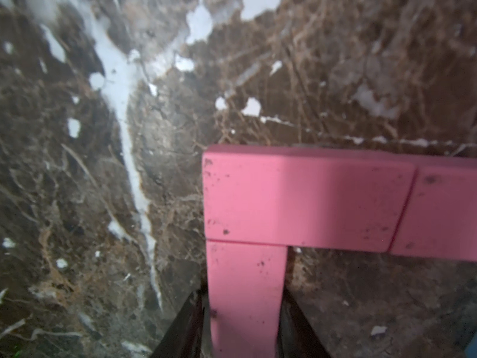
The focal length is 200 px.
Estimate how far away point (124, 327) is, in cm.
11.2
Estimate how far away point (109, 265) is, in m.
0.096
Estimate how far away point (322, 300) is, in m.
0.093
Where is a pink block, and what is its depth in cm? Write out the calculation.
Location: (247, 267)
Endpoints: (209, 298), (280, 304)
Size in pixels = √((280 - 209)² + (304 - 298)²) = 71 px
Real size ≈ 2.9 cm
Distance from the camera = focal length × real size / size in pixels = 200 × 2.9 / 71 = 8.2 cm
